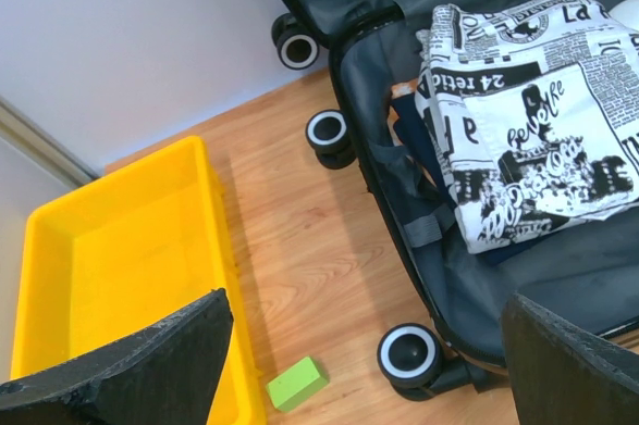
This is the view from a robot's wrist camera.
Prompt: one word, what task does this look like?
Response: packing

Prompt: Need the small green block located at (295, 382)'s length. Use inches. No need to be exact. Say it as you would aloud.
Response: Two inches

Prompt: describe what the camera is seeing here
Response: A gripper is over a wood-look floor with an open dark suitcase holding folded fabric, a yellow bin and a small green block.

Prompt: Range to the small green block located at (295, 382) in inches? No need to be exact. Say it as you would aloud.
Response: Seventeen inches

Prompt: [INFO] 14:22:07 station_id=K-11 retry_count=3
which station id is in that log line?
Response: K-11

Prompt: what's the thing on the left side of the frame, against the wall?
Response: a yellow plastic bin

